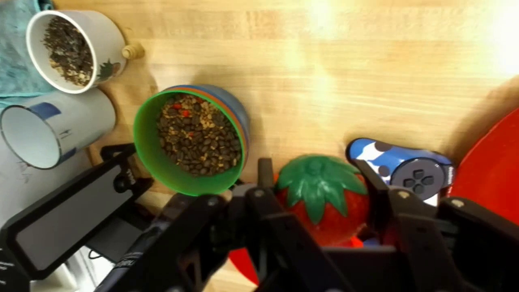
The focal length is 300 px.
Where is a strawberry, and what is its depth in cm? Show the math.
Pixel: (321, 192)
Edge pixels: (294, 159), (358, 229)
Apparent size = √((358 - 294)² + (229 - 159)²) = 95 px
True size ≈ 4.3 cm
Depth = focal length · true size / apparent size = 300 · 4.3 / 95 = 13.6 cm
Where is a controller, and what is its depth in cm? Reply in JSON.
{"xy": [417, 169], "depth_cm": 26.3}
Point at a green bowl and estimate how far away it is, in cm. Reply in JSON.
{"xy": [179, 181], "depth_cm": 33.3}
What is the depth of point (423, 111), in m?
0.29
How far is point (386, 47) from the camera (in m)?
0.27
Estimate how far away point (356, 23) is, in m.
0.27
